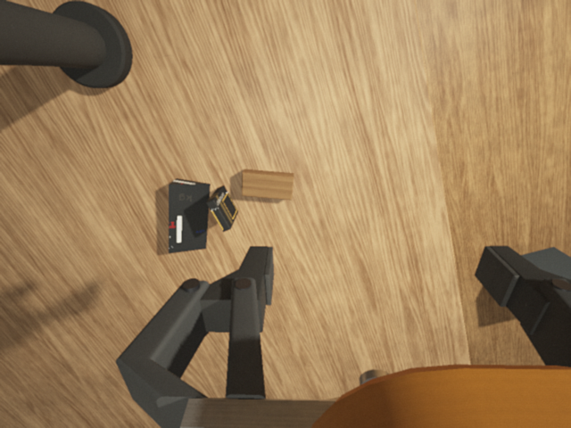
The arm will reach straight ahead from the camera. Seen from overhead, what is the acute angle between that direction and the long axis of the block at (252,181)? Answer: ~89°.
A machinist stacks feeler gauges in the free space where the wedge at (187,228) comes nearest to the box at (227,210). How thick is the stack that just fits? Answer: ~0.010 meters.
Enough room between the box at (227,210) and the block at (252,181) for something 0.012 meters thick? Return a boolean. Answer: True
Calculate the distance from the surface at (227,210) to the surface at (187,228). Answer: ~0.081 meters.
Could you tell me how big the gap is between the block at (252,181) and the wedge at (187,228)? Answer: ~0.049 meters.
